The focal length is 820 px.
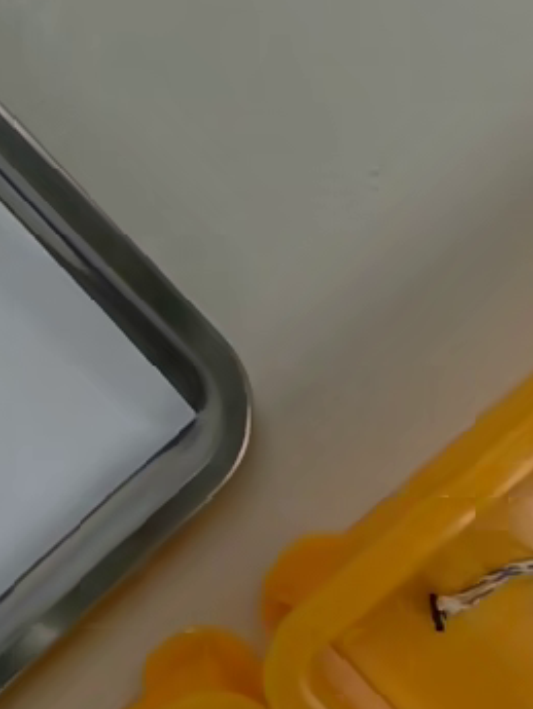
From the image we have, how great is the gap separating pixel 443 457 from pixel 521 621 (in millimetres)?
78

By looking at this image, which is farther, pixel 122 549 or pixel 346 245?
pixel 346 245

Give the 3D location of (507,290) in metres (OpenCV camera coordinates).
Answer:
(0.094, -0.025, 0.324)

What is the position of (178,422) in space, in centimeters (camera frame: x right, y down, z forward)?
(-3.4, 2.6, 31.0)

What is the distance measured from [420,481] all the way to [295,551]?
0.186 ft

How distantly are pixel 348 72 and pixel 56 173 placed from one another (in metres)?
0.115

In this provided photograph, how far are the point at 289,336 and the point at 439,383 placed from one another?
2.48 inches

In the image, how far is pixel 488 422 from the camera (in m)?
0.326

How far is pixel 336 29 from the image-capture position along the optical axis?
30.5 centimetres

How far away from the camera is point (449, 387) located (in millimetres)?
325

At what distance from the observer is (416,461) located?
327 millimetres

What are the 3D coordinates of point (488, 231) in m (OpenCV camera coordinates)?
(0.086, -0.048, 0.320)

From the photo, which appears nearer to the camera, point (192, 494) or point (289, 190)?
point (192, 494)

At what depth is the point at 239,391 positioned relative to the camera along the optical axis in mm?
286

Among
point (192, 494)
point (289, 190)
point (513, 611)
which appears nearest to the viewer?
point (192, 494)

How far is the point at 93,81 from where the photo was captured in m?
0.297

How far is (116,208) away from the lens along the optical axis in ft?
0.993

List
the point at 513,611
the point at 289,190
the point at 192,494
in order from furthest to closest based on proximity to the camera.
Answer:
the point at 513,611 → the point at 289,190 → the point at 192,494

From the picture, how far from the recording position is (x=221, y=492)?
1.047ft

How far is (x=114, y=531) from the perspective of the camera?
0.299 m

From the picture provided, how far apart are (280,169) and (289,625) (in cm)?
16.4

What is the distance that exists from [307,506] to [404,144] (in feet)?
0.476
